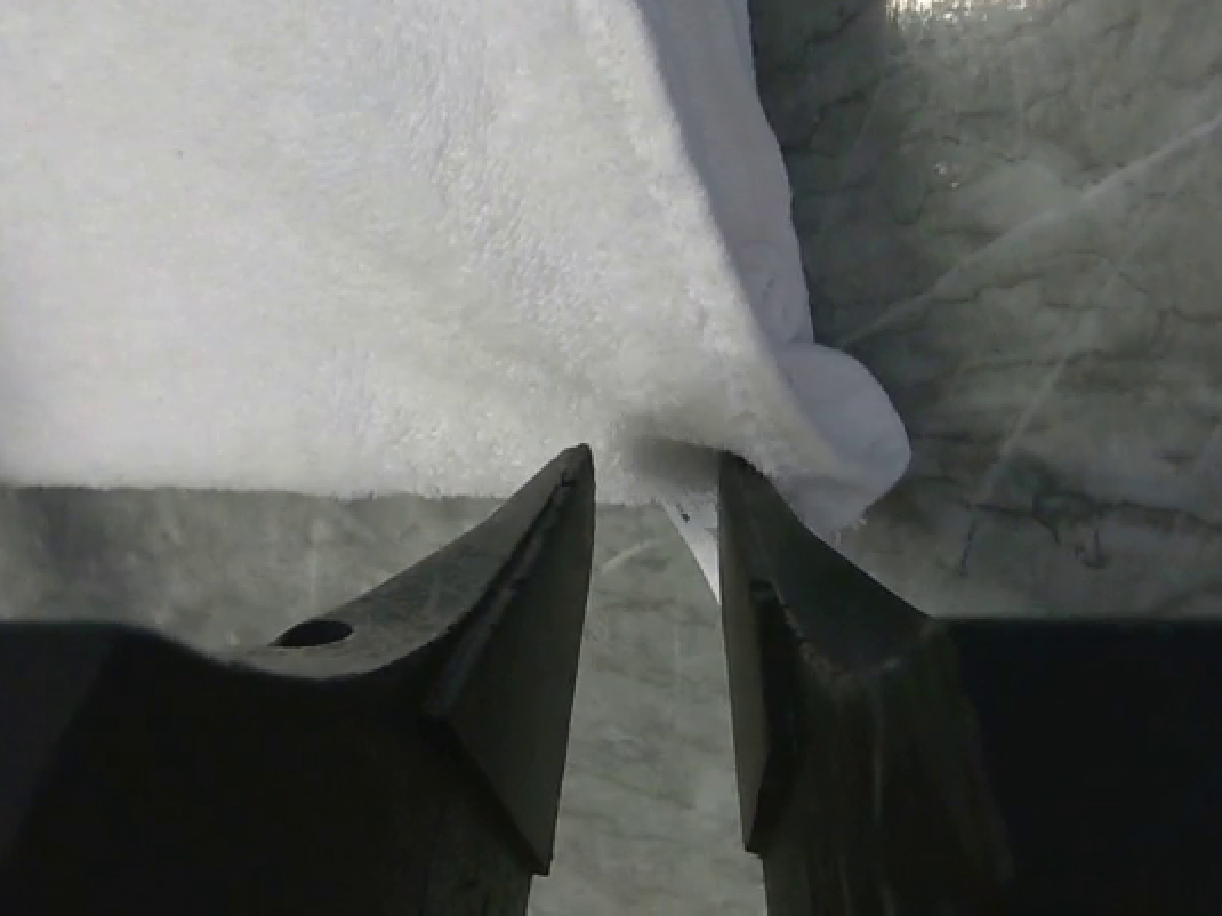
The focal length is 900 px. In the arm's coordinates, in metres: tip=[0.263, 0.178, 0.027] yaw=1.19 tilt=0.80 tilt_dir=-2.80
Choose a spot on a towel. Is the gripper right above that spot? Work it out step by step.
Towel: at (359, 161)
Spot straight below the gripper: (684, 455)
Error right in the image ~ -0.063 m
Error up in the image ~ 0.049 m
Image right, in the arm's axes = (cos(yaw), sin(yaw)) = (cos(1.19), sin(1.19)) = (0.372, 0.928)
Image up, in the arm's axes = (-sin(yaw), cos(yaw)) = (-0.928, 0.372)
Move = error right * image right + error up * image up = -0.063 * (0.372, 0.928) + 0.049 * (-0.928, 0.372) = (-0.069, -0.040) m
Goal = tip + move = (0.263, 0.178) + (-0.069, -0.040) = (0.194, 0.138) m
Distance to move = sqrt((-0.069)**2 + (-0.040)**2) = 0.080 m
Lined up (within 0.02 m)? 0.080 >= 0.02, so no
